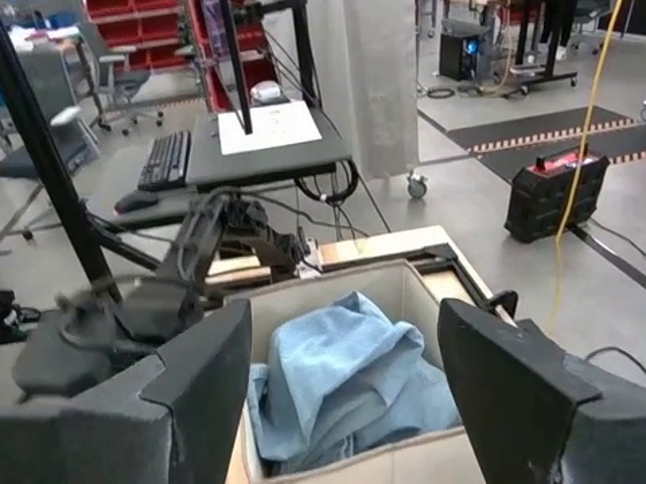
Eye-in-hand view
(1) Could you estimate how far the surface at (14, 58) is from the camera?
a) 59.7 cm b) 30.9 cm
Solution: a
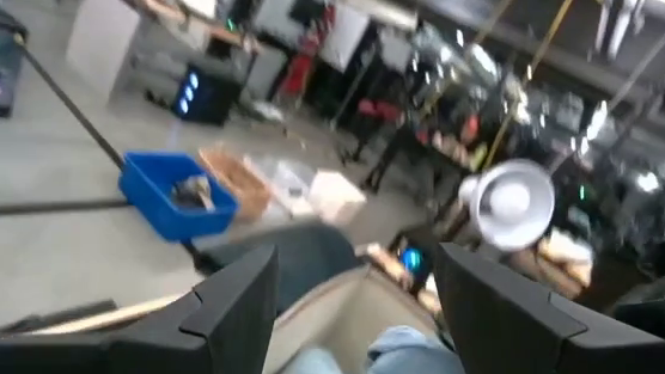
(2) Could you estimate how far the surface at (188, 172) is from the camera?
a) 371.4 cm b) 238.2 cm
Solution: b
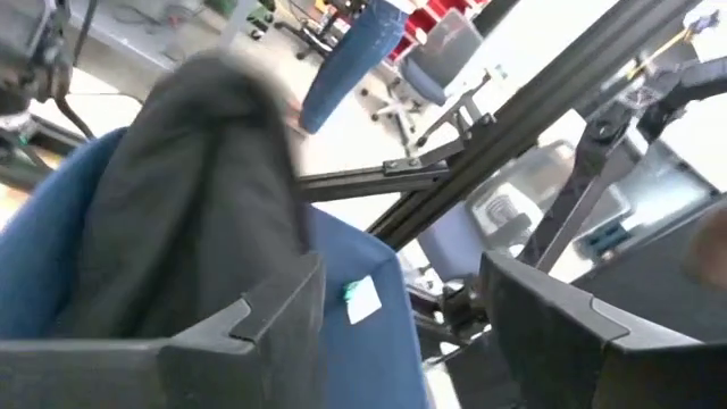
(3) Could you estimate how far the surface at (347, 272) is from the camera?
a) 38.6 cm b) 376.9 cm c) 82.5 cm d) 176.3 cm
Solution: a
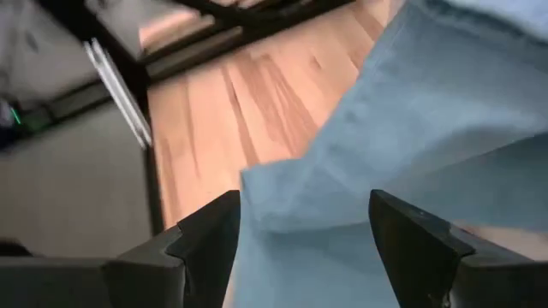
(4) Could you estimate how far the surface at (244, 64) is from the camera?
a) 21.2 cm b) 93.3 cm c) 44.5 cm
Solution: c
